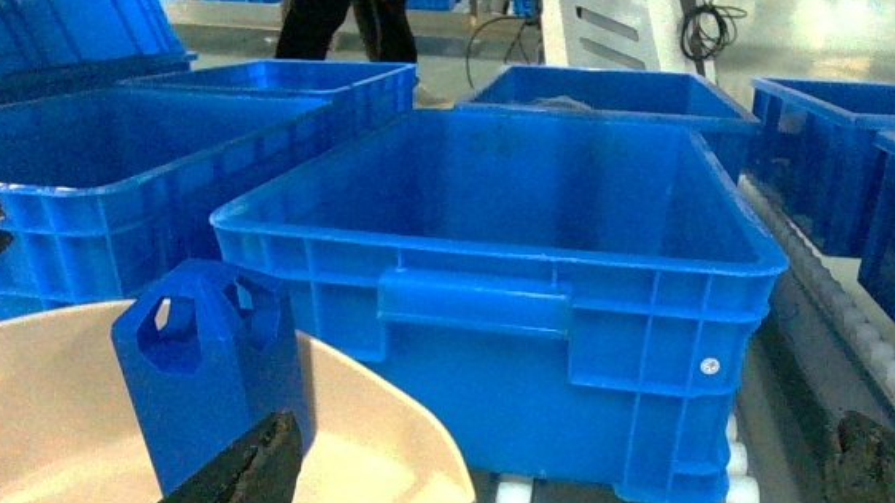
Your fingertips get to the tray located at (x=383, y=502) if you move the hand 0.054 metres to the left, 0.124 metres down and 0.096 metres forward.
In the left-right direction, the large blue crate located at (x=556, y=277) is displaced from the claw by 0.019 metres to the right.
Only counting the approach direction, the large blue crate located at (x=556, y=277) is forward of the fingertip plane by 0.214 metres.
